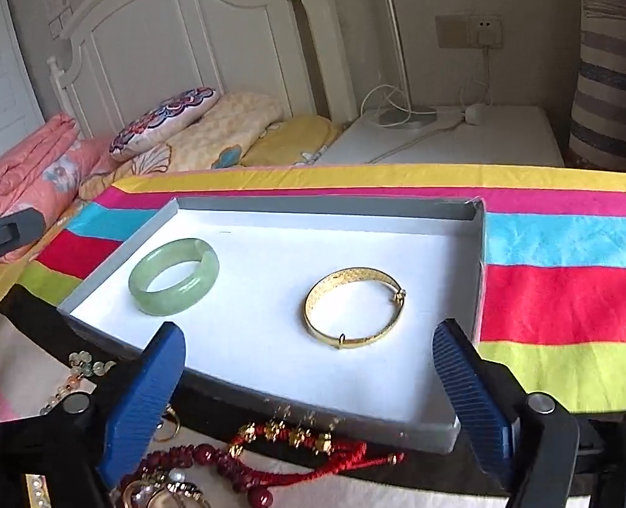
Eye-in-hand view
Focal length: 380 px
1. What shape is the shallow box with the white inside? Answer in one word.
Rectangular
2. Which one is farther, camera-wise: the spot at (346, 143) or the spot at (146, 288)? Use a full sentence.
Measured from the camera, the farther of the spot at (346, 143) and the spot at (146, 288) is the spot at (346, 143).
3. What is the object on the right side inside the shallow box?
It is a gold-colored bangle.
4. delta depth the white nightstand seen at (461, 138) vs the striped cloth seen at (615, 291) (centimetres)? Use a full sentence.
Compared with the striped cloth seen at (615, 291), the white nightstand seen at (461, 138) is farther from the lens by 55.3 cm.
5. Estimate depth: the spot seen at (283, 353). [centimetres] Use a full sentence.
The spot seen at (283, 353) is at a depth of 21.9 cm.
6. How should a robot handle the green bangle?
Grip its band gently and avoid dropping it.
